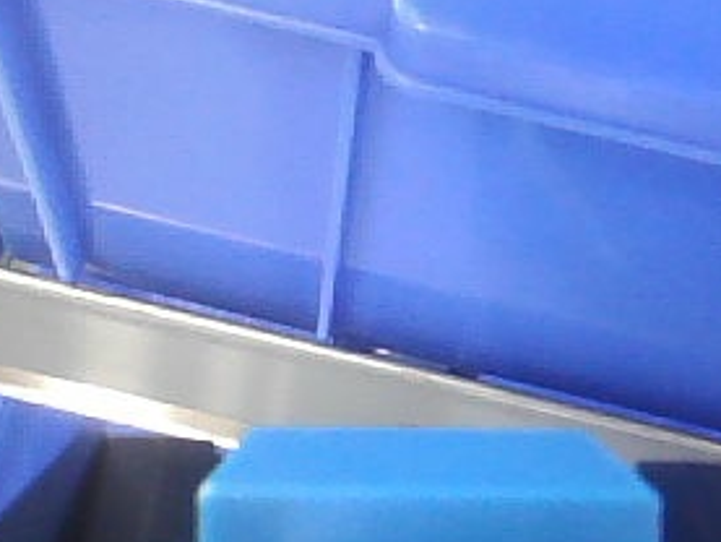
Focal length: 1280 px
the blue crate at x=628, y=87 camera range = 190 mm.
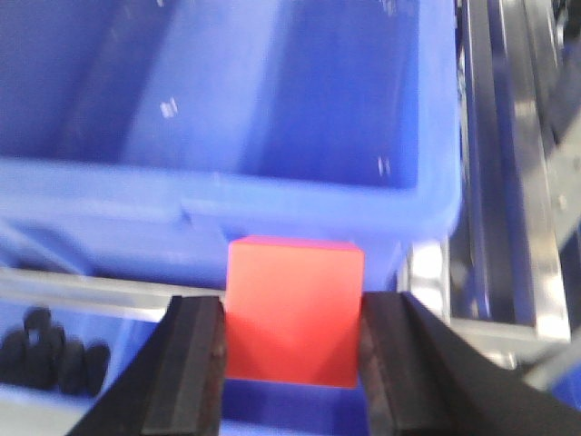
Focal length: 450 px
the red block at x=292, y=310 camera range = 109 mm.
